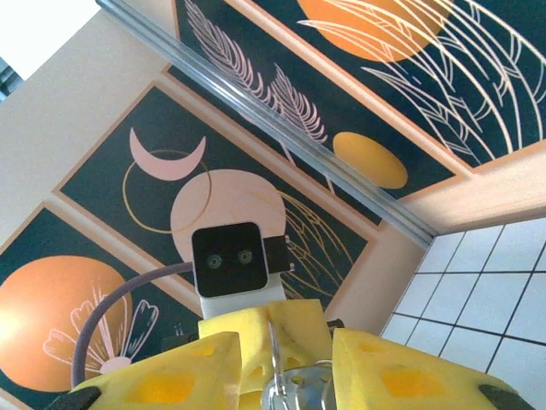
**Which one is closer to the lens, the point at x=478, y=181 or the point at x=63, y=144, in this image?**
Comparing how far the point at x=478, y=181 and the point at x=63, y=144 are from the camera, the nearer is the point at x=478, y=181.

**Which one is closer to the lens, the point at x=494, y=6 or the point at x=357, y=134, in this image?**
Comparing how far the point at x=494, y=6 and the point at x=357, y=134 are from the camera, the nearer is the point at x=494, y=6.

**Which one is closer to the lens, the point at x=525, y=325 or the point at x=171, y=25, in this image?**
Comparing how far the point at x=525, y=325 and the point at x=171, y=25 are from the camera, the nearer is the point at x=525, y=325.

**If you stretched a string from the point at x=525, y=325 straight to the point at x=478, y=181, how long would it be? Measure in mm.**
The actual distance between the point at x=525, y=325 and the point at x=478, y=181 is close to 250 mm.

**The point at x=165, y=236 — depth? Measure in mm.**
By my estimate, the point at x=165, y=236 is 777 mm from the camera.

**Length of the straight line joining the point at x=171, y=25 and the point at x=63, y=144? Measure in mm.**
The straight-line distance between the point at x=171, y=25 and the point at x=63, y=144 is 342 mm.

